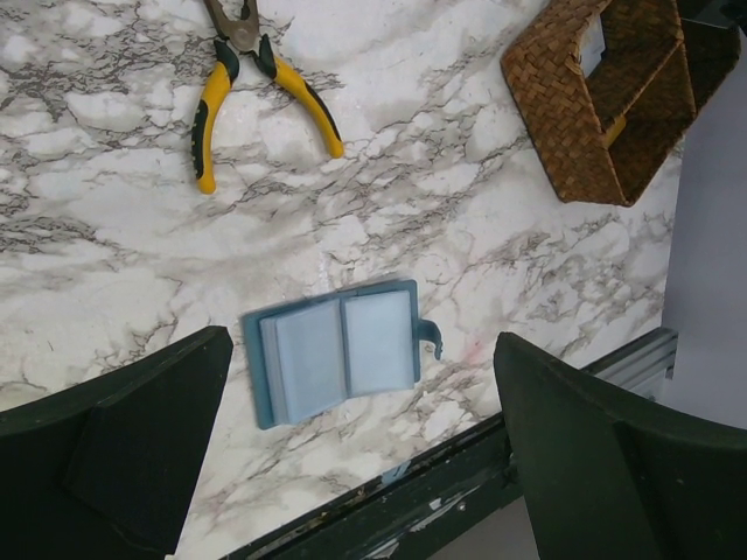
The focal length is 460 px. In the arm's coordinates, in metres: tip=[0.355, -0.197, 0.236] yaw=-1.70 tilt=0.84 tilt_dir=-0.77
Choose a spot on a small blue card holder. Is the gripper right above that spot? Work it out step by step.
Small blue card holder: pixel (426, 331)
Where the gripper would land: (197, 254)
Gap right in the image ≈ 0.191 m
Gap up in the image ≈ -0.089 m
Image right, in the arm's axes = (cos(yaw), sin(yaw)) = (cos(-1.70), sin(-1.70)) = (-0.129, -0.992)
Image up, in the arm's axes = (-sin(yaw), cos(yaw)) = (0.992, -0.129)
Move = gap right × image right + gap up × image up = 0.191 × (-0.129, -0.992) + (-0.089) × (0.992, -0.129) = (-0.113, -0.178) m
Goal = tip + move = (0.355, -0.197) + (-0.113, -0.178) = (0.242, -0.375) m
Length of the move = √((-0.113)² + (-0.178)²) = 0.211 m
Lined up (within 0.02 m)? 0.211 ≥ 0.02, so no
